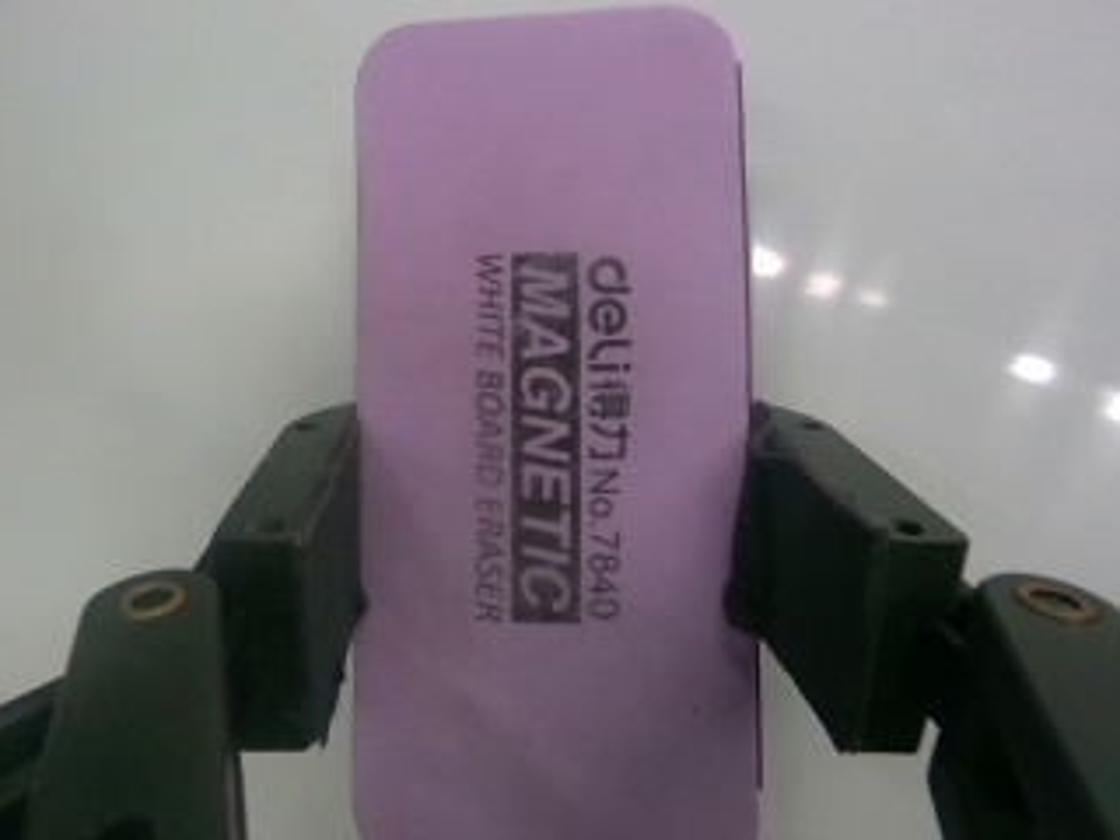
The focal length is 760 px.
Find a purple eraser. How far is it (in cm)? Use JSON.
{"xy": [558, 666], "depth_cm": 9.0}
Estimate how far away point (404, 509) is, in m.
0.092
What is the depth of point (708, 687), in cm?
8.9
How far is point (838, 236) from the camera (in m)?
0.189
